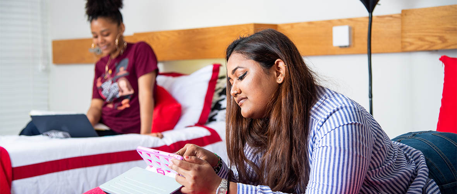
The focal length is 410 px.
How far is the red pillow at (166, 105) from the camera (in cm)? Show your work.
Edge pixels: (160, 86), (156, 132)
Real span ≈ 25.2 cm
Span in the image = √((160 − 156)² + (132 − 86)²) = 46 px
Depth = focal length × real span / span in the image = 410 × 25.2 / 46 = 224.6 cm
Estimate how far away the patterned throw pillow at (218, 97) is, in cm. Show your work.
Edge pixels: (222, 65), (208, 123)
Real span ≈ 34.5 cm
Span in the image = √((222 − 208)² + (123 − 65)²) = 60 px
Depth = focal length × real span / span in the image = 410 × 34.5 / 60 = 235.8 cm
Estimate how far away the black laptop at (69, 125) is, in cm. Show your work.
Edge pixels: (34, 125), (92, 126)
Real span ≈ 28.3 cm
Span in the image = √((92 − 34)² + (126 − 125)²) = 58 px
Depth = focal length × real span / span in the image = 410 × 28.3 / 58 = 200.1 cm
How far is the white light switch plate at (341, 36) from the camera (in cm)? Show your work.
Edge pixels: (341, 25), (341, 47)
Real span ≈ 11.0 cm
Span in the image = 47 − 25 = 22 px
Depth = focal length × real span / span in the image = 410 × 11.0 / 22 = 205.0 cm
